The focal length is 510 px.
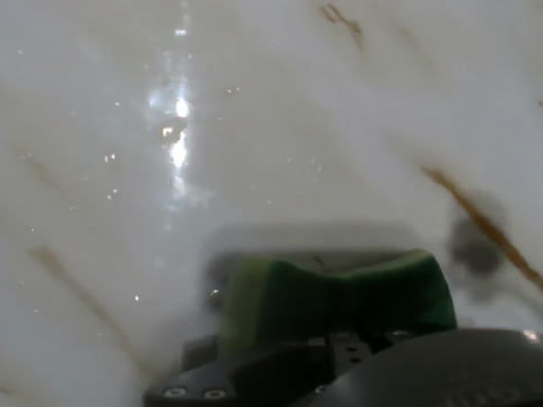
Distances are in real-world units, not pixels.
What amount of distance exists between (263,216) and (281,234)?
12 mm

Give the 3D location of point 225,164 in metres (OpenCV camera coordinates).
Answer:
(-0.020, -0.017, 0.228)

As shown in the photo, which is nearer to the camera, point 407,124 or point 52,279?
point 52,279

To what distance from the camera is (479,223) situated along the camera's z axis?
0.24m

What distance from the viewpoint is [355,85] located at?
0.772ft

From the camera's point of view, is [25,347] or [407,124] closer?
[25,347]

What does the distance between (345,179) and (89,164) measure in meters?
0.11

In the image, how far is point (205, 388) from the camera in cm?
10.4

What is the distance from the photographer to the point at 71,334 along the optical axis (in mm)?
219

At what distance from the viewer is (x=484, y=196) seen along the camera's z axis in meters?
0.24

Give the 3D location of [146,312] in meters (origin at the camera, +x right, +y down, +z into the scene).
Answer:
(-0.055, 0.048, 0.223)

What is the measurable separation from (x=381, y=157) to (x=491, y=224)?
0.06m

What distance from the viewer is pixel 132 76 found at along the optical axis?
22.2 cm

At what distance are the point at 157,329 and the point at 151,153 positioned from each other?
7.7 cm

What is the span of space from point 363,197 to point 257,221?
51 mm

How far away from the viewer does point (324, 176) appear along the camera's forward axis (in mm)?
234

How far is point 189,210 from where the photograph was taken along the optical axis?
225mm

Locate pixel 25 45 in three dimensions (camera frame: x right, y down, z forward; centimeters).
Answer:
(-10.4, -6.6, 21.6)

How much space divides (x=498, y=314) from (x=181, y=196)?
16.0 cm

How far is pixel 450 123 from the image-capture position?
24.2 cm
